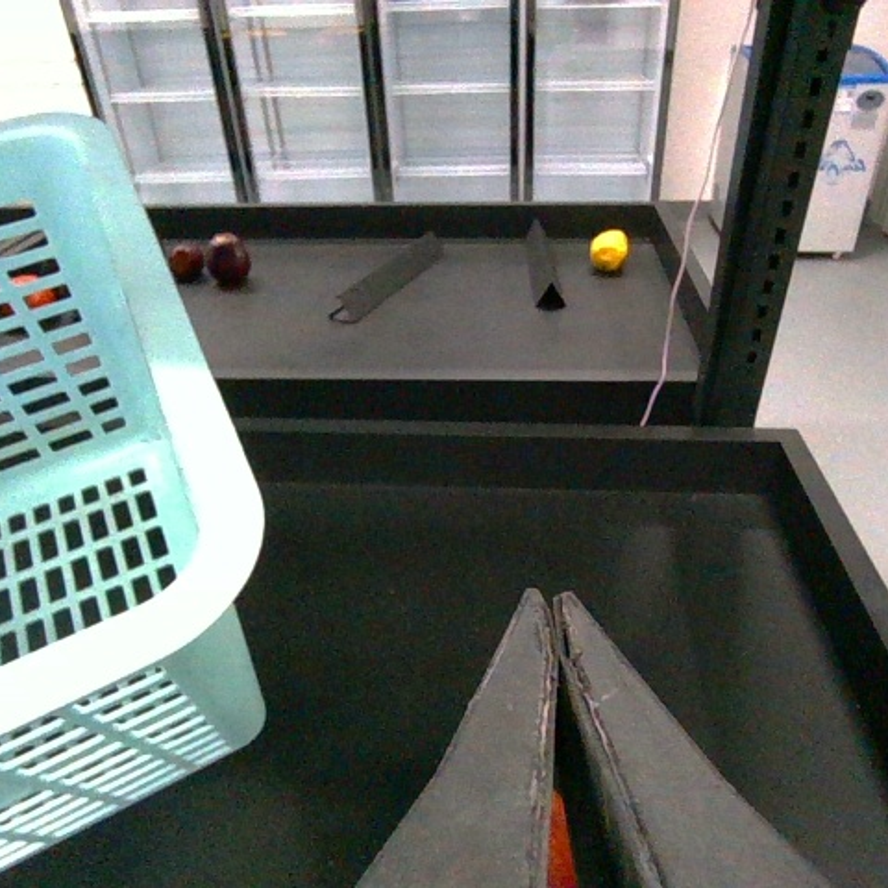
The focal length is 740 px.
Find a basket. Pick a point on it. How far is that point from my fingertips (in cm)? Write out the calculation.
Where the fingertips would meet: pixel (546, 618), depth: about 10.0 cm
Basket: pixel (78, 507), depth: about 40.7 cm
Forward = object depth - fingertip depth = 40.7 - 10.0 = 30.7 cm
Right of the fingertips: about -23.6 cm
Down from the fingertips: about 0.8 cm
Total distance = sqrt(forward^2 + right^2 + down^2) = sqrt(30.7^2 + (-23.6)^2 + 0.8^2) = 38.7 cm
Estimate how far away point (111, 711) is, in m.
0.216
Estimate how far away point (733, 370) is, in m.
0.771
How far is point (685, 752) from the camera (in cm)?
7.0
